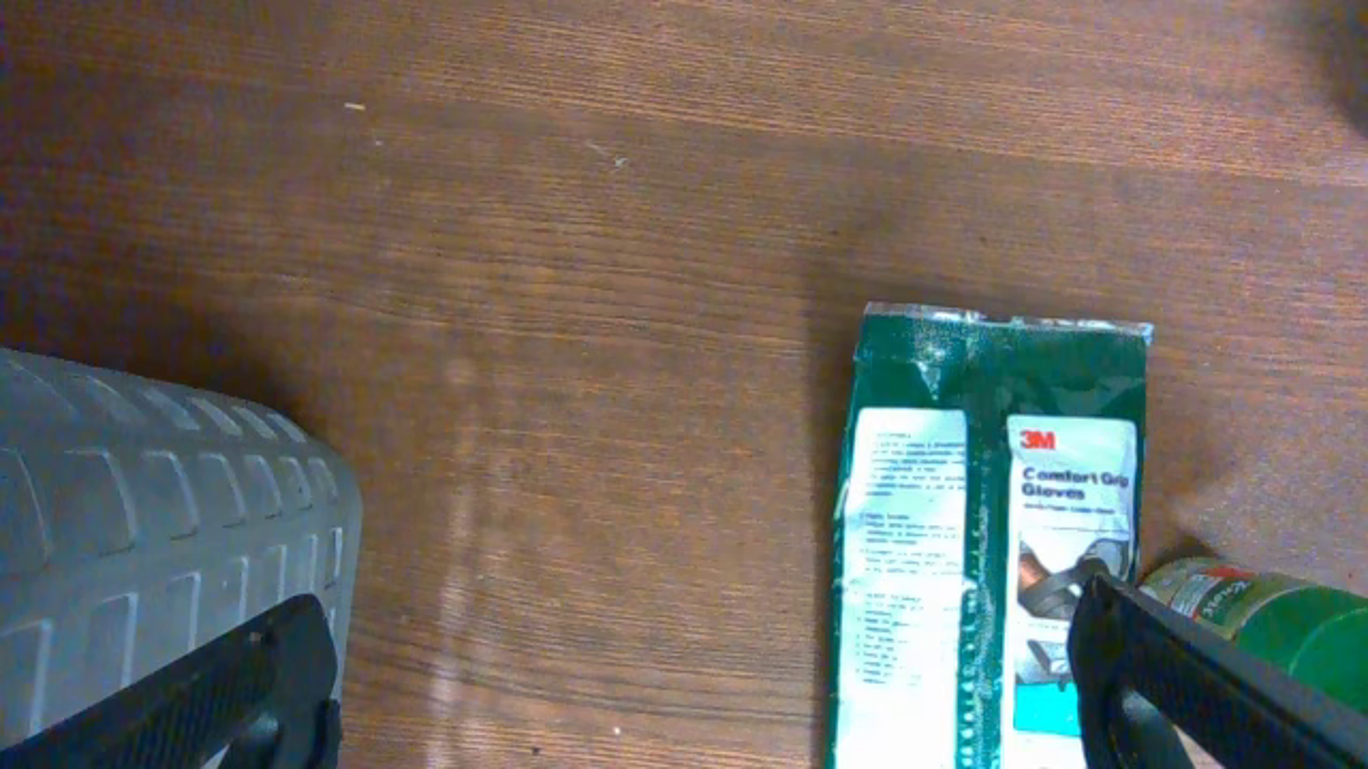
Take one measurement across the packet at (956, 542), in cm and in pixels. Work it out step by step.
True span ≈ 13.0 cm
Opposite edges: (837, 534), (1136, 554)
Apparent span = √((1136 − 837)² + (554 − 534)²) = 300 px
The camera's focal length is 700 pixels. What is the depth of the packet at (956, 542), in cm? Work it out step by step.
Depth = focal length × true span ÷ apparent span = 700 × 13.0 ÷ 300 = 30.3 cm
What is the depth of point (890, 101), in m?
0.322
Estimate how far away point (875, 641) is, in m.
0.294
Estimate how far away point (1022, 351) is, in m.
0.303
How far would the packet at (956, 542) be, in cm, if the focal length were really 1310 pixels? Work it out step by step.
Depth = focal length × true span ÷ apparent span = 1310 × 13.0 ÷ 300 = 56.8 cm
